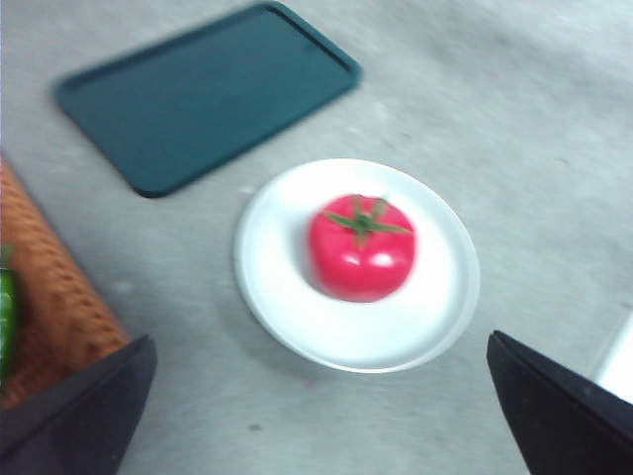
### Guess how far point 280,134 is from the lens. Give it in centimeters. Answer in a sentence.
From the lens, point 280,134 is about 42.3 cm away.

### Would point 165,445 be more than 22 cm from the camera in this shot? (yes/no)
yes

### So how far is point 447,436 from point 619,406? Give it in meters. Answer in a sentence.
Taking depth into account, point 447,436 and point 619,406 are 0.246 m apart.

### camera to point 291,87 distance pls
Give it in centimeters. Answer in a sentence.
In camera coordinates, point 291,87 has a depth of 45.3 cm.

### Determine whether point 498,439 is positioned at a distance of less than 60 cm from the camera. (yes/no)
yes

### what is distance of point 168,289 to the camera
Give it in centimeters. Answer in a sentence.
Point 168,289 sits 32.8 cm from the camera.

